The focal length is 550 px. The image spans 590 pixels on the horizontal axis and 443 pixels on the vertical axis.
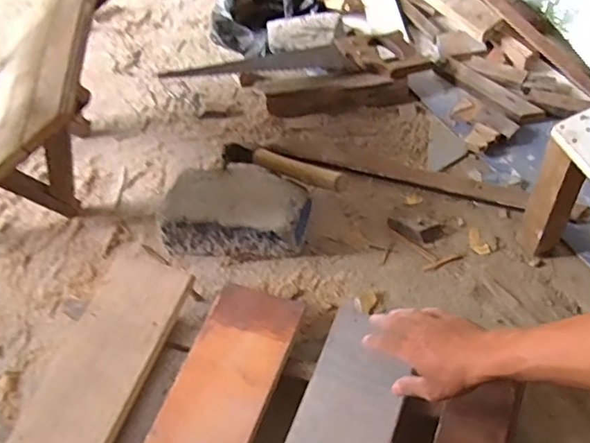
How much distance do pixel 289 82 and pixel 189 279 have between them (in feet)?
1.293

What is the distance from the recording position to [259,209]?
786 mm

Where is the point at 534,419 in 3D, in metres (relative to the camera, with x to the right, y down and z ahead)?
(0.285, 0.236, 0.601)

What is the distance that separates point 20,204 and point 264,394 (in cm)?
55.6

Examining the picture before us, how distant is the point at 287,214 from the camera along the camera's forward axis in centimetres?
76.3

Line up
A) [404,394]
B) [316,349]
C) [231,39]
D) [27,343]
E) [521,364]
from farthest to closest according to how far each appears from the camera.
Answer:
[231,39] > [27,343] > [316,349] > [404,394] > [521,364]

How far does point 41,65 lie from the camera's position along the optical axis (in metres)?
0.766

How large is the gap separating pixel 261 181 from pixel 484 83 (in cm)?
40.6

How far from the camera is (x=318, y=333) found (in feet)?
2.402

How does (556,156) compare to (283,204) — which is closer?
(556,156)

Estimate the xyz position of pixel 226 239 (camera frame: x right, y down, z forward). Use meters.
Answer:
(-0.094, 0.029, 0.806)

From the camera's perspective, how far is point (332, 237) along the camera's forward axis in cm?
82.2

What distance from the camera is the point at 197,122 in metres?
1.003

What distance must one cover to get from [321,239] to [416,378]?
30.7 cm

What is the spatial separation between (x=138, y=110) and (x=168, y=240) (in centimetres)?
32.3

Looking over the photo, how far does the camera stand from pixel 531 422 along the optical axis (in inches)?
23.62

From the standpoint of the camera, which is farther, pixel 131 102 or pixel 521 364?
pixel 131 102

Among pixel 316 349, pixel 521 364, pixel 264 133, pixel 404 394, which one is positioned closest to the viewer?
pixel 521 364

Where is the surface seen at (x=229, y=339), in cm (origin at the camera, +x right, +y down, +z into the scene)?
(-8.0, 14.8, 68.8)

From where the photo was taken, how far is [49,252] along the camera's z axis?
0.897 meters

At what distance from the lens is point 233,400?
638 millimetres

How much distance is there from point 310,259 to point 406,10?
0.542 metres
